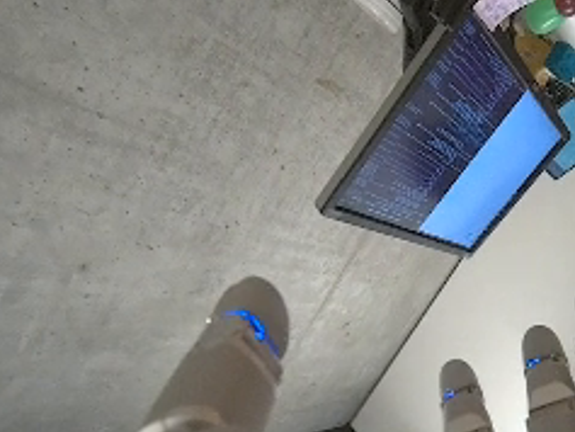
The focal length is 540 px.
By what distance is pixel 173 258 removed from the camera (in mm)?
1400

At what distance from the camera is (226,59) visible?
120.4 centimetres

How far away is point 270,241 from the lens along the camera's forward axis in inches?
61.74

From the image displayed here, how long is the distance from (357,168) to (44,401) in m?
0.991

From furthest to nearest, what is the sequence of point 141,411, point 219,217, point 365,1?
point 141,411, point 219,217, point 365,1

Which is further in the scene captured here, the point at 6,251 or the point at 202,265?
the point at 202,265

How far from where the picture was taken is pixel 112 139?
115.5cm

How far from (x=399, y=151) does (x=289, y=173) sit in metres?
0.602

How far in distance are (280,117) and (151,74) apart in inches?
12.49

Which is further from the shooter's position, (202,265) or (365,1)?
(202,265)

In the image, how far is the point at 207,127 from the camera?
1.261 m

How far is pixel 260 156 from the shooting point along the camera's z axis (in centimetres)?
138.7

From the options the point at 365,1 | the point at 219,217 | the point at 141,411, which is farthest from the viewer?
the point at 141,411

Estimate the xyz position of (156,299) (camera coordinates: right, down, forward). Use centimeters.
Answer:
(-30.6, 20.0, 143.4)

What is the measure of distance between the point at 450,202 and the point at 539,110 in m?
0.249

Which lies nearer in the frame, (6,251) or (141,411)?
(6,251)

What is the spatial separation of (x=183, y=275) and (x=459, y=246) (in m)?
0.690

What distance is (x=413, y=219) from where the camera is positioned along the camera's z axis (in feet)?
3.473

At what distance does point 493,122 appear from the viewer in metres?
0.998

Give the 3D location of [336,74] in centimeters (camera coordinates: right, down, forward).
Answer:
(13.2, -30.7, 139.2)

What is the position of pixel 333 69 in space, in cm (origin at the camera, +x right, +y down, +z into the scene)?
(12.5, -31.4, 137.9)

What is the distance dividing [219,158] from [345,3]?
0.423m

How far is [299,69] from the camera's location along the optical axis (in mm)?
1321
